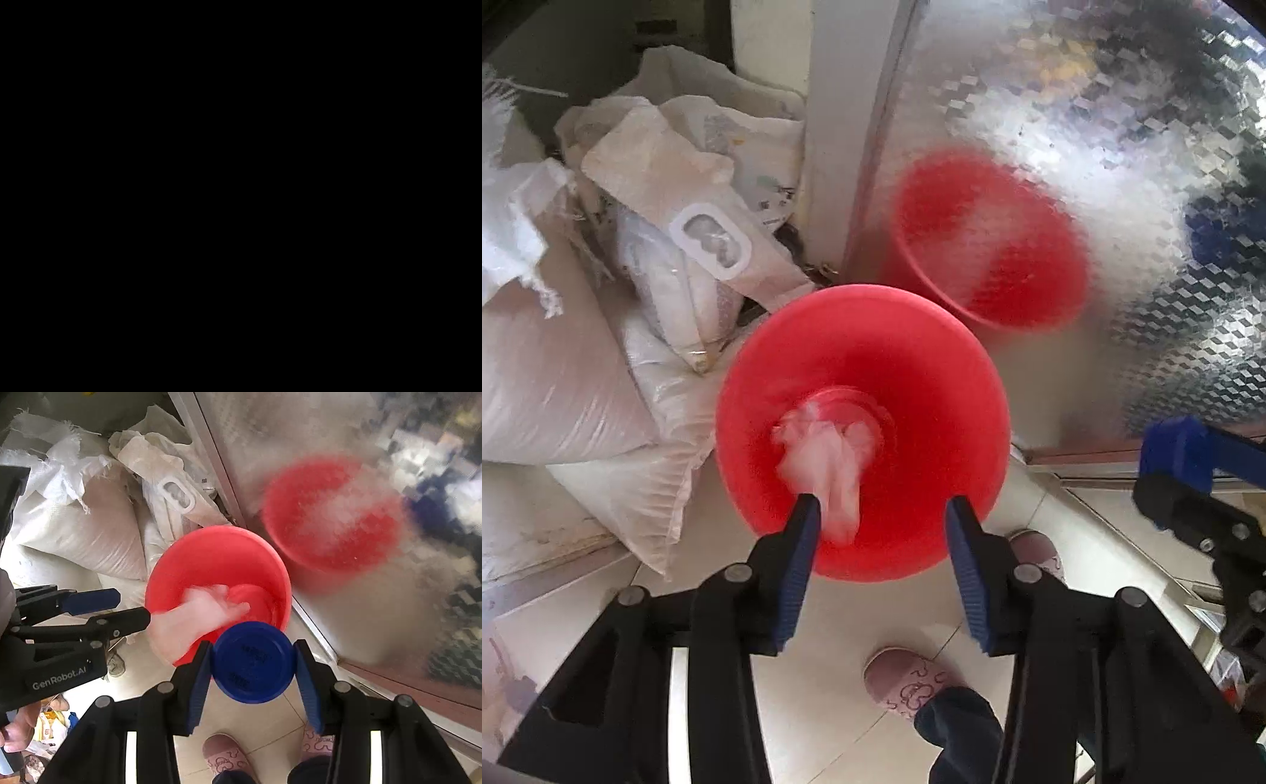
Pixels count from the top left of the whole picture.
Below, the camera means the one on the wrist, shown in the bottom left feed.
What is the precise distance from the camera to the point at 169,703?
70 mm

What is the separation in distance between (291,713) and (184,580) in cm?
42.0

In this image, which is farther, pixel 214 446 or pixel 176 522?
pixel 176 522

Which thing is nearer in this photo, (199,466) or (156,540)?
(199,466)

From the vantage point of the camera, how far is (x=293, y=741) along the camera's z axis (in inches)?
18.25

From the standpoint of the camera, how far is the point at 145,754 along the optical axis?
0.04 metres

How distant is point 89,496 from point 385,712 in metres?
0.39

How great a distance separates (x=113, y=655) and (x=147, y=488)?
1.768 feet

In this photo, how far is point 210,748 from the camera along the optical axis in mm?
441

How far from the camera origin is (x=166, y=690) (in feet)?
0.24

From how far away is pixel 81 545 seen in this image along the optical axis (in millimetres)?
295

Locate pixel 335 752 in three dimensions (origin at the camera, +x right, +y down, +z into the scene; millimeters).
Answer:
(28, 49, 46)

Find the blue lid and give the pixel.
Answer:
(252,662)

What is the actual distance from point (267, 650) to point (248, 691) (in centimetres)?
2.4

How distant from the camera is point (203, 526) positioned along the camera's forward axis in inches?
16.51

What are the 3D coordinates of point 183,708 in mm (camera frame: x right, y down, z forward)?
(-22, 44, 69)

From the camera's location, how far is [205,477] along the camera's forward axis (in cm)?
33.3

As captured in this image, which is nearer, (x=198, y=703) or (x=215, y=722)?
(x=198, y=703)
